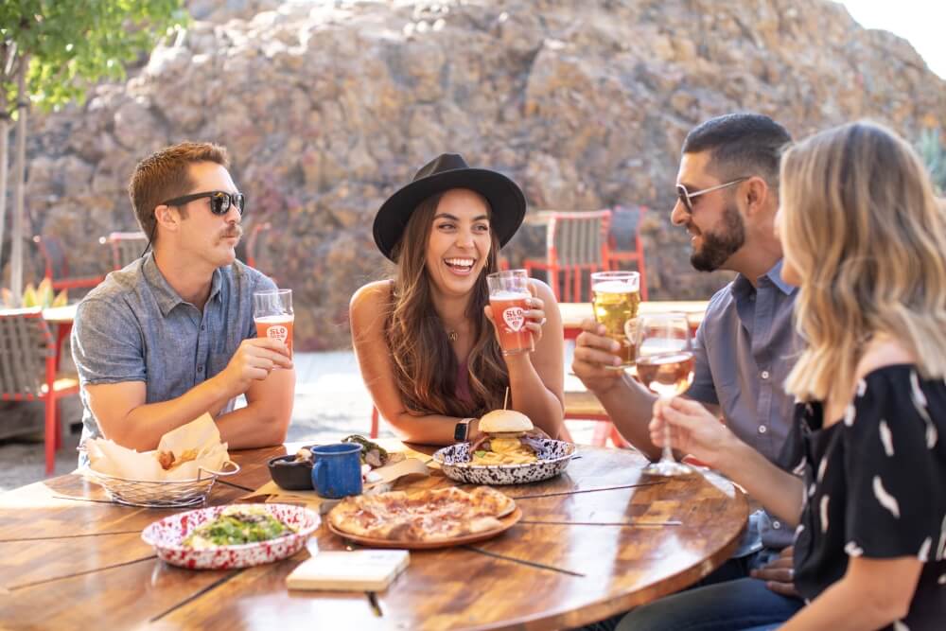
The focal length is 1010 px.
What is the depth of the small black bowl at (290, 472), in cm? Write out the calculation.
Opposite edges: (267, 467), (312, 467)
Physical size ≈ 11.3 cm
Apparent size = 312 − 267 = 45 px
Distance = focal length × physical size / apparent size = 1010 × 11.3 / 45 = 253.6 cm
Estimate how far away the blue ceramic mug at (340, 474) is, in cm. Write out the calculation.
Opposite edges: (337, 443), (337, 499)
Physical size ≈ 13.8 cm
Apparent size = 499 − 443 = 56 px
Distance = focal length × physical size / apparent size = 1010 × 13.8 / 56 = 248.9 cm
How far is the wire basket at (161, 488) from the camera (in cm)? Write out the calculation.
Opposite edges: (83, 476), (240, 468)
Physical size ≈ 38.7 cm
Apparent size = √((240 − 83)² + (476 − 468)²) = 157 px
Distance = focal length × physical size / apparent size = 1010 × 38.7 / 157 = 249.0 cm
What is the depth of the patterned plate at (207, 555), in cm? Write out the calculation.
Opposite edges: (141, 535), (312, 535)
Physical size ≈ 34.6 cm
Apparent size = 312 − 141 = 171 px
Distance = focal length × physical size / apparent size = 1010 × 34.6 / 171 = 204.4 cm
